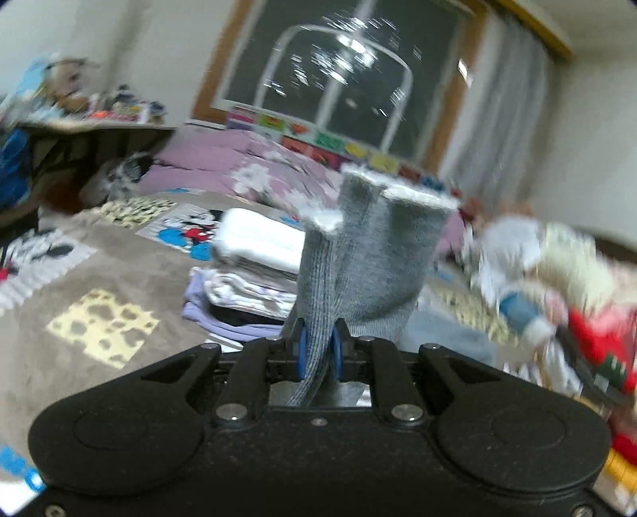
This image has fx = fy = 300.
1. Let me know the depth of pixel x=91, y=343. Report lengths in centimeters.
Roughly 28.4cm.
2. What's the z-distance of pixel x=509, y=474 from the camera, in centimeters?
Roughly 3.5cm.
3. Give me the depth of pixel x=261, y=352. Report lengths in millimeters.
Roughly 93mm.
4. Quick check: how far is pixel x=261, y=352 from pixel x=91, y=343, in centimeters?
Roughly 34.2cm.
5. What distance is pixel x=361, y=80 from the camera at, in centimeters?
Roughly 147.0cm.
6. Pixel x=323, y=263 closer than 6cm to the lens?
No.
